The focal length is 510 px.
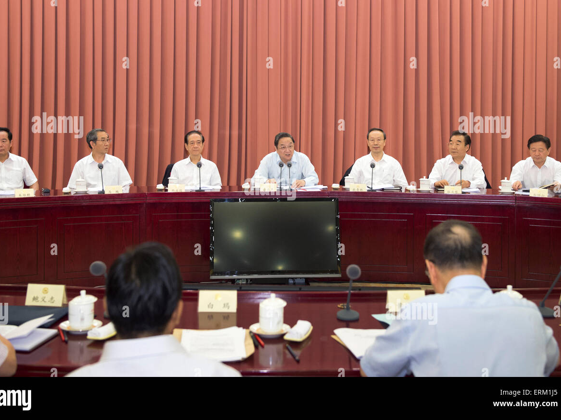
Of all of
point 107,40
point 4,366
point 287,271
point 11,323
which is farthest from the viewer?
point 107,40

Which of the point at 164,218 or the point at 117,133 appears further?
the point at 117,133

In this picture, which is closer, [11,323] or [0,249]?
[11,323]

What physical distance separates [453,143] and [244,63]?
8.40 ft

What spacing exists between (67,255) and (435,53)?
15.0 feet

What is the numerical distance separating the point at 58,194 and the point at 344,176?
2.36m

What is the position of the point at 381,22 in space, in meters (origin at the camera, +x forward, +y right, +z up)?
(5.85, 1.15, 2.15)

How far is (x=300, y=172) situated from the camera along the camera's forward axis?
452cm

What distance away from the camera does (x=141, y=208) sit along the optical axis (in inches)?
139

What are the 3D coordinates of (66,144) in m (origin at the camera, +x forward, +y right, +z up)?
(5.56, -2.36, 0.72)

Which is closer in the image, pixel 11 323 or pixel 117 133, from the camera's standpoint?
pixel 11 323

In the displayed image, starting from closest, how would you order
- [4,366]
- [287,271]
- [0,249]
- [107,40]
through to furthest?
[4,366] → [287,271] → [0,249] → [107,40]

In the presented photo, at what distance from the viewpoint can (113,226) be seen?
3477 mm

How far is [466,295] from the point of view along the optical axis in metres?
1.11

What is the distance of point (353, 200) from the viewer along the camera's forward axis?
3.62 metres

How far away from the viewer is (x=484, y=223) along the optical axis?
3.54m

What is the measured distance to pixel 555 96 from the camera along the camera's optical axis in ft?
19.5

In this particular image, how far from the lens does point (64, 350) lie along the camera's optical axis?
1254 mm

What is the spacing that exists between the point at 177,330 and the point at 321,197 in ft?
4.74

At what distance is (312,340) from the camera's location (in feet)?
4.45

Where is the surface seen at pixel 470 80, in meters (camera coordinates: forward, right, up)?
(5.91, 2.18, 1.50)

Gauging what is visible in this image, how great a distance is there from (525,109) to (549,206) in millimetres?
3093

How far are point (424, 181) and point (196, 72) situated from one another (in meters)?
3.06
